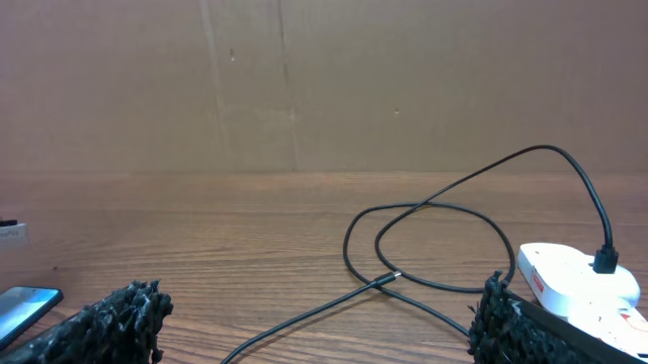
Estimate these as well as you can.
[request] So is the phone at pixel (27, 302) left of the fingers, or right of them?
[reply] Left
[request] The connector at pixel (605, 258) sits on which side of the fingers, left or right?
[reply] Right
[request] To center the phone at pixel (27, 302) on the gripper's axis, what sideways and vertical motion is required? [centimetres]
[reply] 33 cm left, then 20 cm down
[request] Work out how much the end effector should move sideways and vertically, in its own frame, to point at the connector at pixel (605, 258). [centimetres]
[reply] 23 cm right, then 10 cm down
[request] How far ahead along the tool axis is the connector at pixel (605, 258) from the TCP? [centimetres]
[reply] 14 cm
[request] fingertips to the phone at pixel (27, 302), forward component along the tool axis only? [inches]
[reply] 8 in
